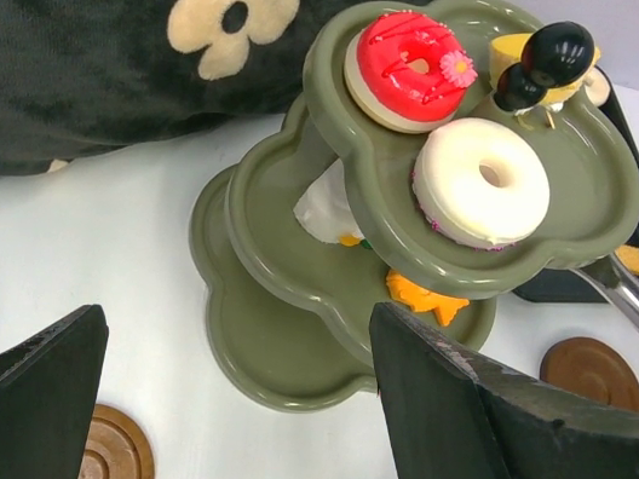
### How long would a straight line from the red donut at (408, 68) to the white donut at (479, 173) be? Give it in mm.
I'd say 65 mm.

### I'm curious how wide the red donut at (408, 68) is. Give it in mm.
Maybe 64 mm.

